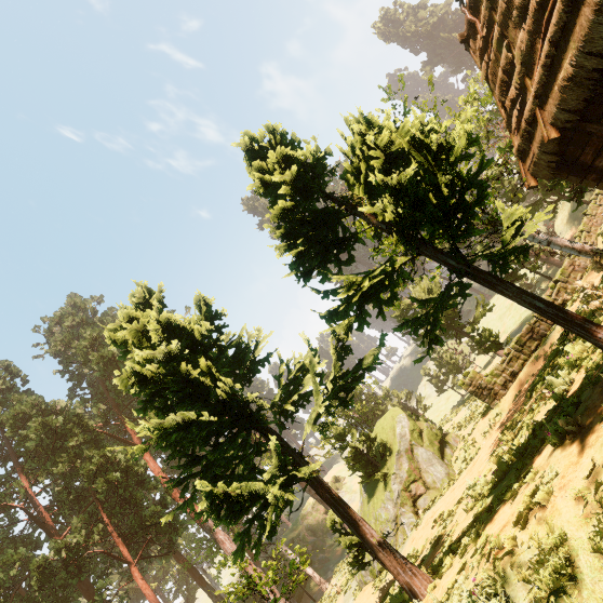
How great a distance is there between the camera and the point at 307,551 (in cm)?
4527

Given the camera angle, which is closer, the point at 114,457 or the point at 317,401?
the point at 317,401

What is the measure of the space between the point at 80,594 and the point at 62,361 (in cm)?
2222

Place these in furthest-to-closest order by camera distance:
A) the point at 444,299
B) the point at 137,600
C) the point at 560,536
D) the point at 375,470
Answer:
the point at 137,600 → the point at 375,470 → the point at 444,299 → the point at 560,536

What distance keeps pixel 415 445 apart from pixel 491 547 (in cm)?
1710

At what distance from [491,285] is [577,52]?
5.12 meters

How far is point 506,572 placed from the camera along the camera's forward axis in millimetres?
4272

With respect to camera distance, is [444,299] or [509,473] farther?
[509,473]

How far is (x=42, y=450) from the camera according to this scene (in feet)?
87.9

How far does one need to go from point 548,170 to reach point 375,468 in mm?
18884

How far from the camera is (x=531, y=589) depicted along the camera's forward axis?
150 inches

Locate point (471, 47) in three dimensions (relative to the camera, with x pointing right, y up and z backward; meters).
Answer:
(6.00, 8.96, -12.15)

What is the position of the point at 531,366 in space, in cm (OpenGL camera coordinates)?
(1166, -333, -1734)

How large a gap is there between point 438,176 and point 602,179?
7457 millimetres

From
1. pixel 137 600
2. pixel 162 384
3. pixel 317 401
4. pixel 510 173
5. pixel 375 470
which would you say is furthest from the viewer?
pixel 137 600

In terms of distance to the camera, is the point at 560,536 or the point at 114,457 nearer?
the point at 560,536

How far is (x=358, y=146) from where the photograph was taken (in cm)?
649

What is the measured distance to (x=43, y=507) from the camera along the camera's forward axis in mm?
26870

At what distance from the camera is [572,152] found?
30.4 ft

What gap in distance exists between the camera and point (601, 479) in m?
3.91

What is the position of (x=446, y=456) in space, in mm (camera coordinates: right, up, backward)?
(8636, -9218, -20333)

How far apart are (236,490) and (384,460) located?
17439 mm

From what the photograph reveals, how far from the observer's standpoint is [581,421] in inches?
209
